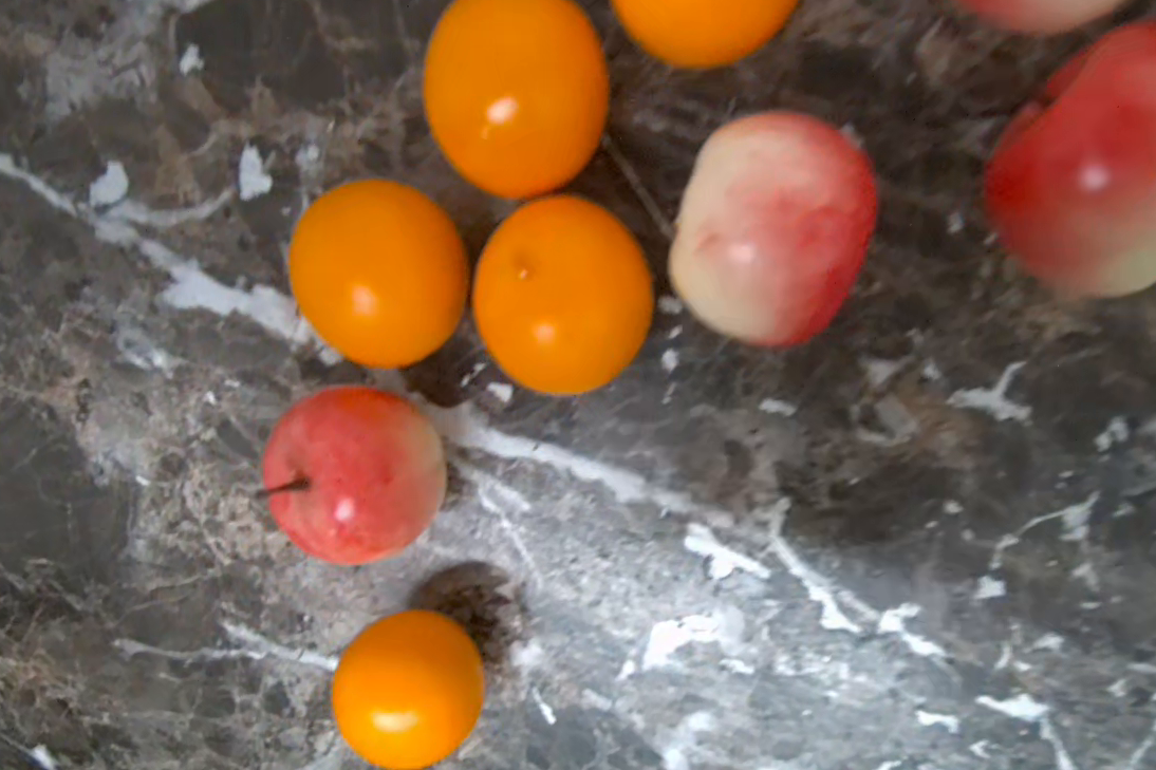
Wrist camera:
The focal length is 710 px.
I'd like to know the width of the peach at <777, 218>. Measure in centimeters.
3.0
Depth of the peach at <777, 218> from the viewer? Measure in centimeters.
10.8
